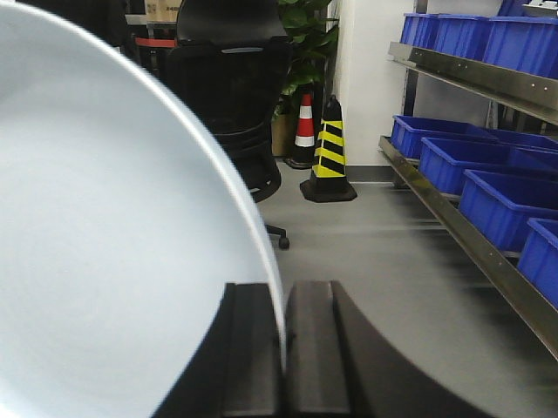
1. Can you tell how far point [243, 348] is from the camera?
Approx. 3.3 in.
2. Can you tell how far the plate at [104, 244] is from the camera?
Approx. 5.7 in.
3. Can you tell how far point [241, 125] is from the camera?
Approx. 68.2 in.
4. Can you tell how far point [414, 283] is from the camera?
Approx. 73.2 in.
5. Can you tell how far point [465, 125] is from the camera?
Approx. 101.8 in.
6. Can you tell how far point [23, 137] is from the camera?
Approx. 5.8 in.
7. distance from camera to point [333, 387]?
Approx. 3.0 in.
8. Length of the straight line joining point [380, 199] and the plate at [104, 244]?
Approx. 103.9 in.
